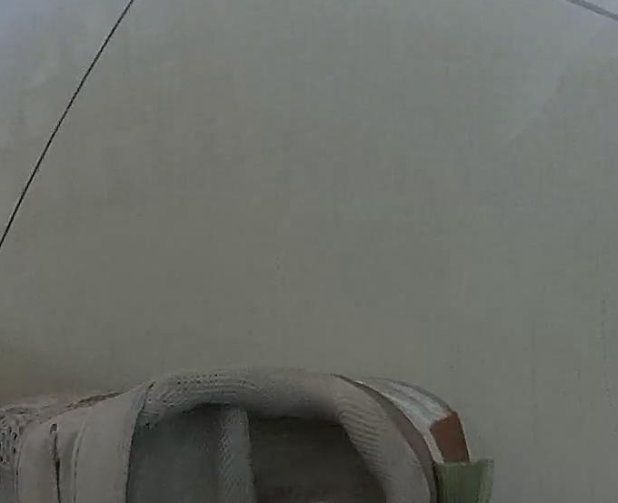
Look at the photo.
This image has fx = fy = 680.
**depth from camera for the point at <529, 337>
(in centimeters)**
21.0 centimeters.

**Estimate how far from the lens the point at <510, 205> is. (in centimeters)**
22.5 centimeters.

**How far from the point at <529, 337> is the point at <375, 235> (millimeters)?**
60 millimeters.

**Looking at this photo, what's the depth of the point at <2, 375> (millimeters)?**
213 millimeters.

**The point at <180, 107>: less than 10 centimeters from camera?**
No.

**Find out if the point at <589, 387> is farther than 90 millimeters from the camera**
Yes.

